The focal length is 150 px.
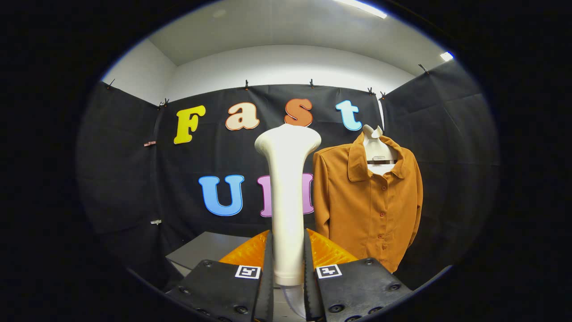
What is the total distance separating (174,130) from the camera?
0.862m

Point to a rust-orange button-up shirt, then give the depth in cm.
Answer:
(368,201), 39.0 cm

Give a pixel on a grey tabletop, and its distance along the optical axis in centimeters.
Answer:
(201, 252), 38.1 centimeters

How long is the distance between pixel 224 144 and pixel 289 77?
32.09 inches

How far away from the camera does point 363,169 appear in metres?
0.384

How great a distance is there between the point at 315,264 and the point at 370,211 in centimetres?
40.2

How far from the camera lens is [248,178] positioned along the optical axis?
2.995ft

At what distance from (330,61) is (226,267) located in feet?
5.509

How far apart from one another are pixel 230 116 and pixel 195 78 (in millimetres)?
773

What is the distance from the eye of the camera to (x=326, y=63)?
1.050 metres

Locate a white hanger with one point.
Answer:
[376,150]

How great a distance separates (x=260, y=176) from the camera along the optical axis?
92.2 cm

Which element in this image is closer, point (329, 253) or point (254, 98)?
point (329, 253)

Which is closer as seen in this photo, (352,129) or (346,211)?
(346,211)

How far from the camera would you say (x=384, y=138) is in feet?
1.391

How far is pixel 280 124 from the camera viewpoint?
3.165ft

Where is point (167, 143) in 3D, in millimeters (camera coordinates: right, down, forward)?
(-965, -215, 849)

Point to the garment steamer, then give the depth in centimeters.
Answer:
(287, 196), 13.1 centimeters

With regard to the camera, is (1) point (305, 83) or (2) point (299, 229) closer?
(2) point (299, 229)

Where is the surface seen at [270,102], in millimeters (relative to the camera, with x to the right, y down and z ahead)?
(-134, -538, 961)

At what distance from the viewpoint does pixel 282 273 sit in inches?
3.55
